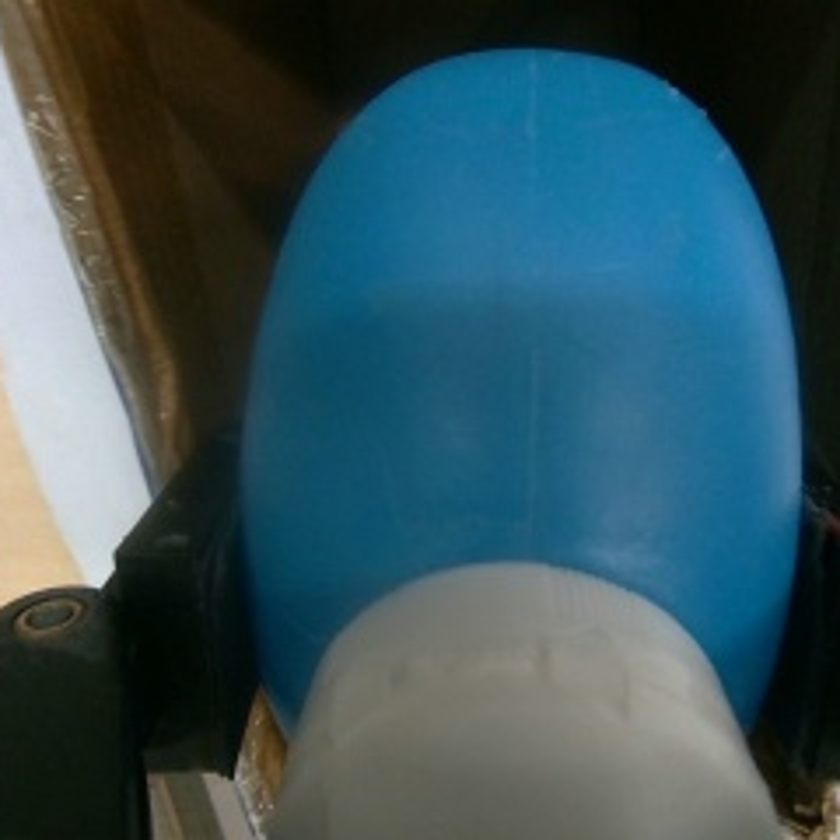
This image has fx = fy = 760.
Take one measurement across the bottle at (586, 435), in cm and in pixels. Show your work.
Physical size: about 5.6 cm
Endpoints: (243, 452), (795, 425)
Size in pixels = sqrt((795 - 243)^2 + (452 - 425)^2) = 553 px
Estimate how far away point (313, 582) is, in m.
0.074
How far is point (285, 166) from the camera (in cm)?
16.5
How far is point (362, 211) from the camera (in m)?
0.074
